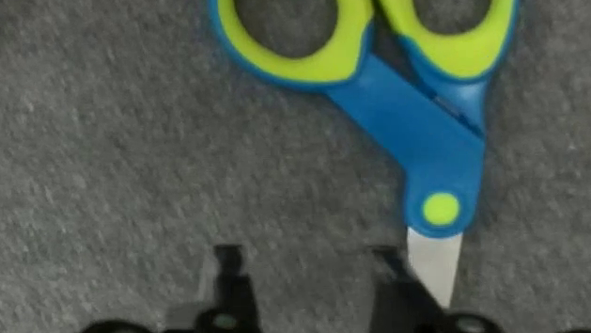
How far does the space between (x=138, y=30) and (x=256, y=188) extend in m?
0.062

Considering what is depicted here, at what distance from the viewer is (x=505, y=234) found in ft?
0.752

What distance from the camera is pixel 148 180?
0.738 feet

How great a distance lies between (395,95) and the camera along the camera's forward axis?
0.207 meters

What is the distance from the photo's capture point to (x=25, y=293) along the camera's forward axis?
0.238 m

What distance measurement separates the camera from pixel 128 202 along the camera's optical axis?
0.746 feet

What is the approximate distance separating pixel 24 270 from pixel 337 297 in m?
0.111

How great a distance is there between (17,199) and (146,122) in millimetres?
55

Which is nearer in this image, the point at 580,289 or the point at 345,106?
the point at 345,106

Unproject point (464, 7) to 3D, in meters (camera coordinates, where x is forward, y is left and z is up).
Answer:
(0.208, -0.047, 0.044)

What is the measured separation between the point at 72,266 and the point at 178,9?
0.096 metres

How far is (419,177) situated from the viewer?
0.705 ft

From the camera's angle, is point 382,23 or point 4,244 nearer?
point 382,23

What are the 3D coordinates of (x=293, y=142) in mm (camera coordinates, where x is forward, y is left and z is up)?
(220, 1, 7)

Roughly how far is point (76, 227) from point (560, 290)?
161 millimetres

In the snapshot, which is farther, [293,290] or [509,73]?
[293,290]

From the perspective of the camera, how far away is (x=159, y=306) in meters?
0.239

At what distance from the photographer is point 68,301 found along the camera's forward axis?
0.783 feet

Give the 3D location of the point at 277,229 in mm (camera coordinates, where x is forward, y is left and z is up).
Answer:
(230, 6, -21)

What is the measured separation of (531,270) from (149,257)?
0.409 ft

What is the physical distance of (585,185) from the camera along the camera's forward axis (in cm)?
22.5
